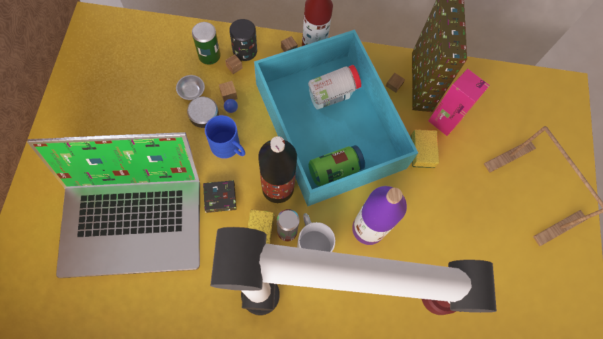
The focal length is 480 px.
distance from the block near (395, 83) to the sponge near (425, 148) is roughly 0.22 m
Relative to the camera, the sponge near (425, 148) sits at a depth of 1.32 m.
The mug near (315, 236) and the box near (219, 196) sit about 0.27 m from each other.
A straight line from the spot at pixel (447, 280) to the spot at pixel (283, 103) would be 0.78 m long.
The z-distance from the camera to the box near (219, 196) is 1.26 m.
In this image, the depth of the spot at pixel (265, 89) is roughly 1.28 m.
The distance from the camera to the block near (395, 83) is 1.40 m.
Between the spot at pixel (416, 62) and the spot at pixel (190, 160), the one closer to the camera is the spot at pixel (190, 160).
